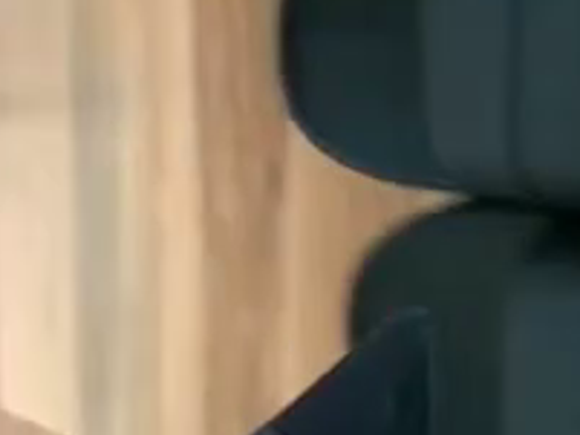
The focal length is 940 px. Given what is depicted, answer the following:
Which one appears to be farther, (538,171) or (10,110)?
(10,110)

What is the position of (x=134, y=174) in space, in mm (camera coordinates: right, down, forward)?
(-47, -14, 304)

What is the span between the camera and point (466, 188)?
187mm

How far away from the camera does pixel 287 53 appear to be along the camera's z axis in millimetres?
221

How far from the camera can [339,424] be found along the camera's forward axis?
0.247 feet

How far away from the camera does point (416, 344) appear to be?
0.093 metres

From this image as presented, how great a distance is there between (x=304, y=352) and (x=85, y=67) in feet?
0.381

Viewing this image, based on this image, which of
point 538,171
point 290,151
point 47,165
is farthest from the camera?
point 47,165

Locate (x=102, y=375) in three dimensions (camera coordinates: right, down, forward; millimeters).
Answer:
(-61, 53, 330)

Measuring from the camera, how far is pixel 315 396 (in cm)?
8.1

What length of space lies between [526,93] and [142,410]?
20.4 cm

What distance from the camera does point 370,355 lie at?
9.0 centimetres

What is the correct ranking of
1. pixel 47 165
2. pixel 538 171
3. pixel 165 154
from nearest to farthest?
pixel 538 171, pixel 165 154, pixel 47 165

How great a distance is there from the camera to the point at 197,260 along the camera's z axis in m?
0.293

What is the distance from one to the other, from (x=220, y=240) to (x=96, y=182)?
0.177 feet

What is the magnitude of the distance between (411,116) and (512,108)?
0.041 meters

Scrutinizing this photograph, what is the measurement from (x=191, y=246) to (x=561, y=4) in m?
0.168

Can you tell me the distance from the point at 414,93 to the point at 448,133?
0.080 feet

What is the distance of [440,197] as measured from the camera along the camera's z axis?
0.235 meters

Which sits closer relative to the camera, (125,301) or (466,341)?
(466,341)

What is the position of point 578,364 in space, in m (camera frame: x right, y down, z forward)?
(0.052, 0.027, 0.163)

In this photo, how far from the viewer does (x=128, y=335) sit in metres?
0.319
